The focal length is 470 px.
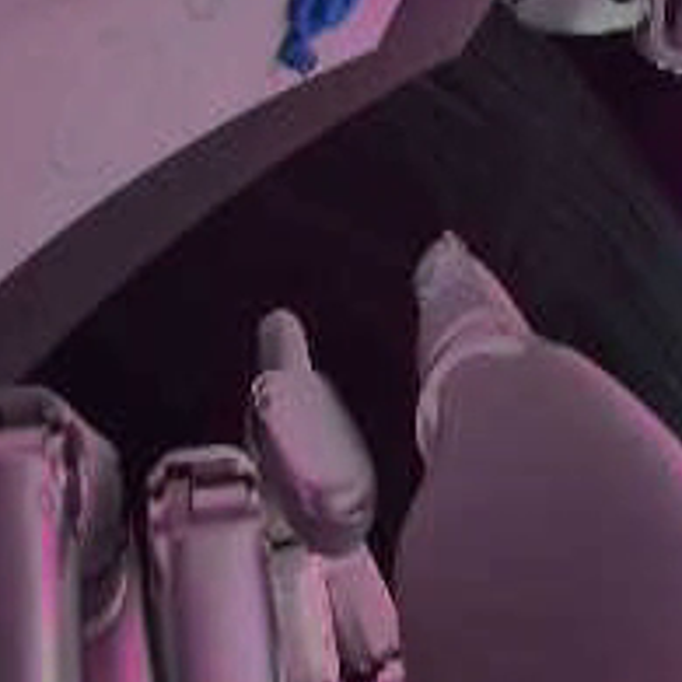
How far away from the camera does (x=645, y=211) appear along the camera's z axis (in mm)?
1910

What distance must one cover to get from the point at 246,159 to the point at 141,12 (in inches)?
8.24

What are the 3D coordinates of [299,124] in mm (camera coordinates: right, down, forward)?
(-42, -163, 430)

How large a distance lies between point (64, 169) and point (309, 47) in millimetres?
175

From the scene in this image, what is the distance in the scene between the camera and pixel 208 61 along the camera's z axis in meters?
0.242

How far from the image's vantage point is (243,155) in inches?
14.83

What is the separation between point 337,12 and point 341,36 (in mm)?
86

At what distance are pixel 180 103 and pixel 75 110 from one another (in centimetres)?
7.5

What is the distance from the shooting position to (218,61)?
25.0 cm

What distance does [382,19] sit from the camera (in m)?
0.404

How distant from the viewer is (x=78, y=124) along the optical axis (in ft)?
0.614

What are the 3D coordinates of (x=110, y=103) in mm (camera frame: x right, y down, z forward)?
(-107, -88, 198)

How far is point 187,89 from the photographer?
24.3 cm

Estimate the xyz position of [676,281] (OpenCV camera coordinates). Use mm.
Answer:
(1517, -257, 1794)

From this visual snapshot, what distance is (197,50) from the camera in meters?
0.228

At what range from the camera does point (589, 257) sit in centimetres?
152.3
